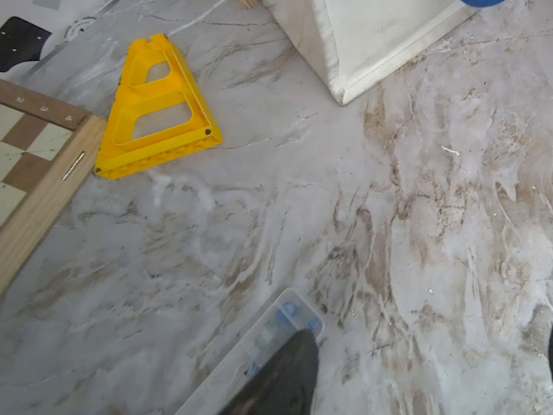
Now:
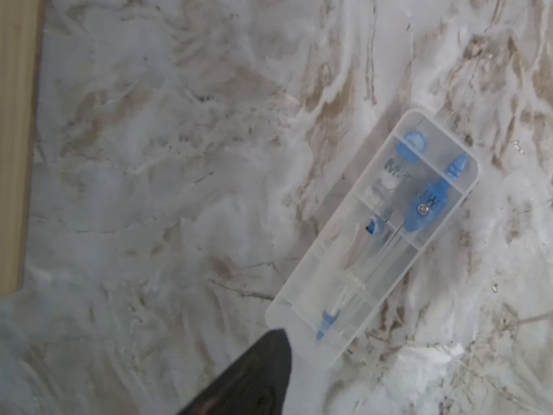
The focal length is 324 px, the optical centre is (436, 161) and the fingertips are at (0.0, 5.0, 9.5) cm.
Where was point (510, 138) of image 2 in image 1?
[349, 308]
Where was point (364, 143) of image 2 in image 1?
[258, 310]
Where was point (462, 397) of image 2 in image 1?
out of view
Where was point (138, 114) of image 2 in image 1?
[99, 285]
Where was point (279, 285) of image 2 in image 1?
out of view
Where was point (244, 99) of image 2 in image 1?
[183, 277]
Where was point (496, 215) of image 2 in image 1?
[336, 362]
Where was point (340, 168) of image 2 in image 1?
[237, 328]
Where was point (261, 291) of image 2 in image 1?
out of view
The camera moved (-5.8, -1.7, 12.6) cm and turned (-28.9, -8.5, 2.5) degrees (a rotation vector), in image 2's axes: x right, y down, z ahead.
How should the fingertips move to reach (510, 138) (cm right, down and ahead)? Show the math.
Same point in image 1: (349, 308)
Lens distortion: small
With the camera's turn undone = (349, 308) rotated by (28.9, 8.5, -2.5) degrees = (407, 136)
Disparity in x = 407 - 510 = -103 px
Pixels from centre = 407 - 436 = -29 px
Depth = (focal length × move right - pixels from centre × move ahead) / disparity = (324 × (-5.8) - (-29) × 12.6) / (-103) = (-1879.2 - (-365.4)) / (-103) = -1513.8 / (-103) = 14.7 cm
Right of the camera = (x - centre x) × depth / focal length = (510 - 436) × 14.7 / 324 = 3.4 cm
Down from the camera = (y - centre y) × depth / focal length = (138 - 161) × 14.7 / 324 = -1.0 cm
From the fingertips = (right, down, depth) - fingertips = (3.4, -1.0, 14.7) - (0.0, 5.0, 9.5) = (3.4, -6.0, 5.2) cm
Would closing now pinch that exact spot? no
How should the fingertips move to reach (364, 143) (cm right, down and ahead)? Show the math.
Same point in image 1: (258, 310)
Lens distortion: small, but non-square pixels can throw off triangulation
Depth ≈ 15.9 cm
Right of the camera = (x - centre x) × depth / focal length = (364 - 436) × 15.9 / 324 = -3.5 cm
Down from the camera = (y - centre y) × depth / focal length = (143 - 161) × 15.9 / 324 = -0.9 cm
From the fingertips = (right, down, depth) - fingertips = (-3.5, -0.9, 15.9) - (0.0, 5.0, 9.5) = (-3.5, -5.9, 6.4) cm
Would closing now pinch that exact spot? no
